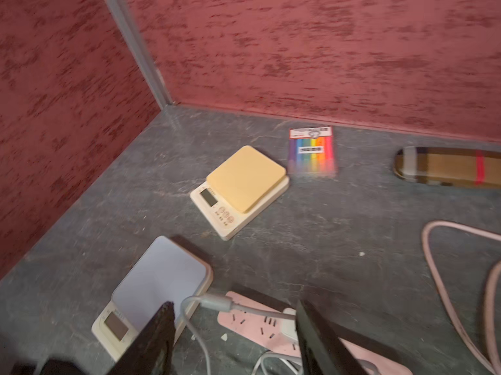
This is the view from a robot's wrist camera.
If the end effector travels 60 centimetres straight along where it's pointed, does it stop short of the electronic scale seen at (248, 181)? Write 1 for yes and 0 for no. 0
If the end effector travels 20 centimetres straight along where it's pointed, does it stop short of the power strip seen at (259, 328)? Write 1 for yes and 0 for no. 0
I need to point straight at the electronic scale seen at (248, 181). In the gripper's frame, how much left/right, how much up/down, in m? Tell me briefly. Move the gripper 0.028 metres right and 0.092 metres down.
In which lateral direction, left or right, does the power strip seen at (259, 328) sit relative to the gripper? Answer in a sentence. From the hand's current position, the power strip seen at (259, 328) is to the right.
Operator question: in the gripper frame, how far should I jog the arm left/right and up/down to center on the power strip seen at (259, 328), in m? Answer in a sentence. It's 0.034 metres right and 0.198 metres down in the gripper's frame.
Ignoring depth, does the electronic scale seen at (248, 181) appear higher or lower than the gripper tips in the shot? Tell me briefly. The electronic scale seen at (248, 181) is higher in the shot.
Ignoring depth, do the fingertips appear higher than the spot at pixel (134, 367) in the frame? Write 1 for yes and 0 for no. 1.
